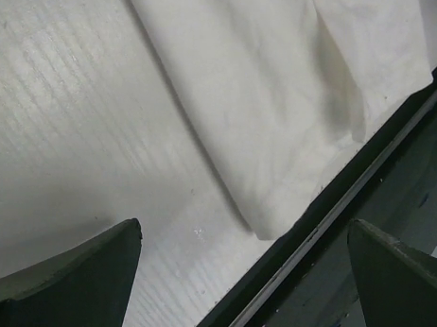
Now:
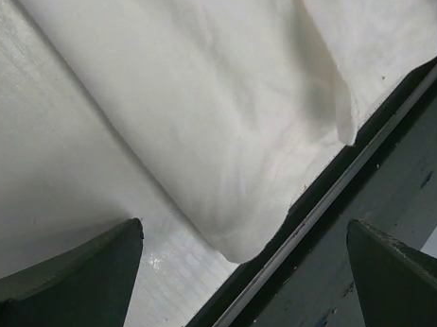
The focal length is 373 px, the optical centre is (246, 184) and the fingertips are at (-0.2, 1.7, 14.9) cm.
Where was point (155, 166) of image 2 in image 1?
[208, 140]
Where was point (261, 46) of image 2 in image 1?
[293, 57]
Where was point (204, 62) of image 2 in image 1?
[251, 63]
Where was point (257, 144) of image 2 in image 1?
[287, 138]
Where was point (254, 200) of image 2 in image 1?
[285, 183]
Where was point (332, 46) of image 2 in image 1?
[347, 62]
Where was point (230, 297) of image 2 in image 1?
[256, 284]
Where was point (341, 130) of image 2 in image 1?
[356, 131]
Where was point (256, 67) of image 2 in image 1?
[289, 73]
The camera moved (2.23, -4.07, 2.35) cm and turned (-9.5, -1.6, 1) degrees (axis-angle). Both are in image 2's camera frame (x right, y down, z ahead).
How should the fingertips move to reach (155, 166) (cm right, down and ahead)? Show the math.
Same point in image 1: (208, 140)
Lens distortion: small
Corrected for the turn = (208, 140) rotated by (9.5, 1.6, -1) degrees = (216, 76)
Parallax in y = 76 - 166 = -90 px
Pixels from centre = 76 - 184 = -108 px
Depth = (focal length × move down - pixels from centre × move ahead) / parallax = (373 × (-4.07) - (-108) × 2.35) / (-90) = (-1518.11 - (-253.8)) / (-90) = -1264.31 / (-90) = 14.0 cm
Right of the camera = (x - centre x) × depth / focal length = (155 - 246) × 14.0 / 373 = -3.4 cm
Down from the camera = (y - centre y) × depth / focal length = (166 - 184) × 14.0 / 373 = -0.7 cm
From the fingertips = (right, down, depth) - fingertips = (-3.4, -0.7, 14.0) - (-0.2, 1.7, 14.9) = (-3.2, -2.4, -0.9) cm
Would the fingertips close on that exact spot? no
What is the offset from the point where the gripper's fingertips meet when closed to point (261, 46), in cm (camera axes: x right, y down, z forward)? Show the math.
Same point in image 1: (293, 57)
Lens distortion: small
Corrected for the turn = (293, 57) rotated by (9.5, 1.6, -1) degrees = (305, -19)
Parallax in y = -19 - 46 = -65 px
Pixels from centre = -19 - 184 = -203 px
Depth = (focal length × move down - pixels from centre × move ahead) / parallax = (373 × (-4.07) - (-203) × 2.35) / (-65) = (-1518.11 - (-477.05)) / (-65) = -1041.06 / (-65) = 16.0 cm
Right of the camera = (x - centre x) × depth / focal length = (261 - 246) × 16.0 / 373 = 0.6 cm
Down from the camera = (y - centre y) × depth / focal length = (46 - 184) × 16.0 / 373 = -5.9 cm
From the fingertips = (right, down, depth) - fingertips = (0.6, -5.9, 16.0) - (-0.2, 1.7, 14.9) = (0.8, -7.6, 1.1) cm
Would the fingertips close on that exact spot? no
